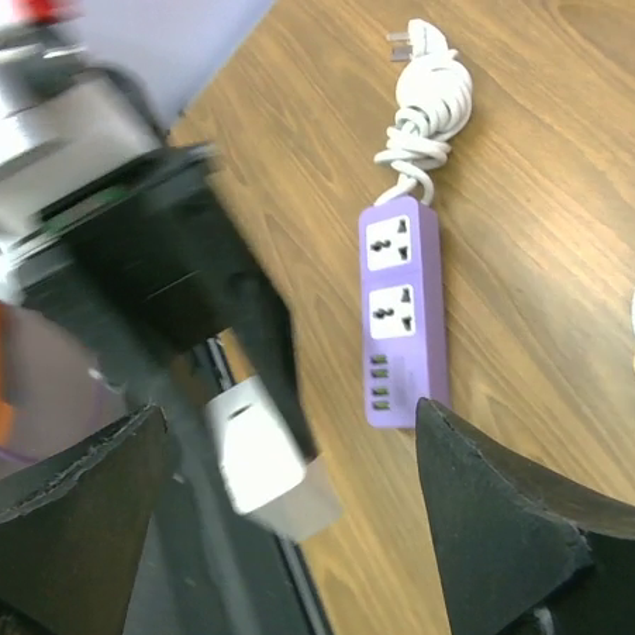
What is the lateral distance, with direction, from the gripper tips to the purple power strip?
Right: 0.071 m.
Is the plug @ (423, 38) sitting left or right of the fingertips?
Right.
